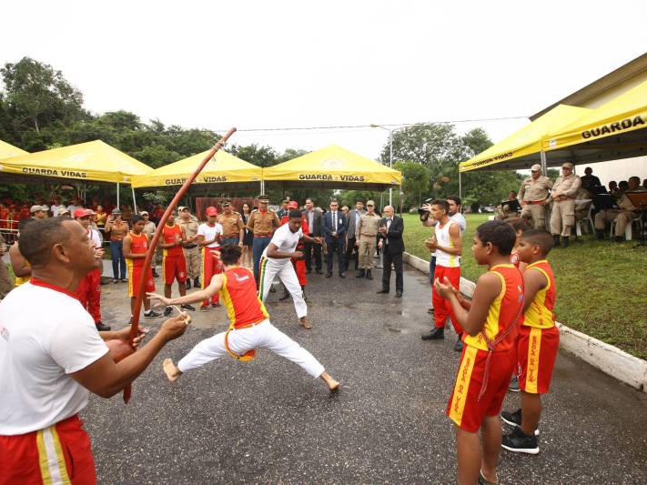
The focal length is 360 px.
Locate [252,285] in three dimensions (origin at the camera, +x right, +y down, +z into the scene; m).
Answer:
(-0.73, 0.44, 3.77)

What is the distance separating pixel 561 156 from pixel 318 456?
46.8 ft

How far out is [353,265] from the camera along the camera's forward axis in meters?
12.1

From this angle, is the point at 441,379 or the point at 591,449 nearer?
the point at 591,449

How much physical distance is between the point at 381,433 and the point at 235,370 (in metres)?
1.94

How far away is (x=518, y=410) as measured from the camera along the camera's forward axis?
3.31 metres

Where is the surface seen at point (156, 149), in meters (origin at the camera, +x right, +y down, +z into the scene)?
(-13.80, -7.69, 30.29)

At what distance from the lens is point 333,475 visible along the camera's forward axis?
2.61 metres

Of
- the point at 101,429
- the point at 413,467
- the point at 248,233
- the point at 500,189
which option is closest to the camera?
the point at 413,467

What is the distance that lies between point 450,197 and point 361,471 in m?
5.80

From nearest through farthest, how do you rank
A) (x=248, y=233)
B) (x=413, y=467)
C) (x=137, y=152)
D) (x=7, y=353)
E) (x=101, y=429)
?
(x=7, y=353)
(x=413, y=467)
(x=101, y=429)
(x=248, y=233)
(x=137, y=152)

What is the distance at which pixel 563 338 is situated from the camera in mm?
4859

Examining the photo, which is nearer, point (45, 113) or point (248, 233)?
point (248, 233)

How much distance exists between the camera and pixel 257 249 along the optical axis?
831cm

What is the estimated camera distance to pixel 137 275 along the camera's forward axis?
241 inches

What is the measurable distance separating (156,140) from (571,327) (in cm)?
3982

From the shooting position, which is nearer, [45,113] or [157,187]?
[157,187]

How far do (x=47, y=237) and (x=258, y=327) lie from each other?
2.33m

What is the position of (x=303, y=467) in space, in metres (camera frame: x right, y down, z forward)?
(-0.15, 1.66, 2.69)

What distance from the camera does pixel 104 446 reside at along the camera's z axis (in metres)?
2.96

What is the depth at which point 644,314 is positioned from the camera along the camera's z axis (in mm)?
4841

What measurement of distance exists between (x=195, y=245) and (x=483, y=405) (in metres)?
7.28

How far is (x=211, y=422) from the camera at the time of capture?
3.25m
